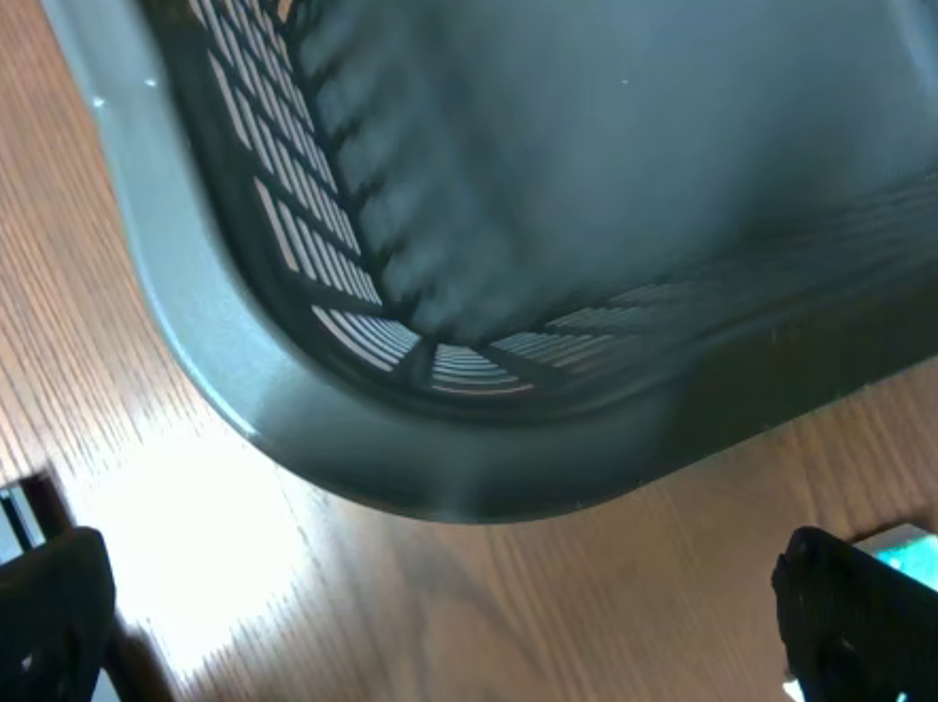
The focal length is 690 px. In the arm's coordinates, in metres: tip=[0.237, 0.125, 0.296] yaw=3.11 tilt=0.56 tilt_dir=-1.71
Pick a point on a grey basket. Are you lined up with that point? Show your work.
Grey basket: pixel (605, 198)
Going straight down, the gripper lands at: (415, 509)
Error right in the image: about 0.121 m
Error up in the image: about 0.143 m
Image right, in the arm's axes = (cos(yaw), sin(yaw)) = (cos(3.11), sin(3.11)) = (-1.000, 0.032)
Image up, in the arm's axes = (-sin(yaw), cos(yaw)) = (-0.032, -1.000)
Move = error right * image right + error up * image up = 0.121 * (-1.000, 0.032) + 0.143 * (-0.032, -1.000) = (-0.126, -0.139) m
Goal = tip + move = (0.237, 0.125) + (-0.126, -0.139) = (0.111, -0.014) m
Distance to move = sqrt((-0.126)^2 + (-0.139)^2) = 0.188 m
Lined up (within 0.02 m)? 0.188 >= 0.02, so no
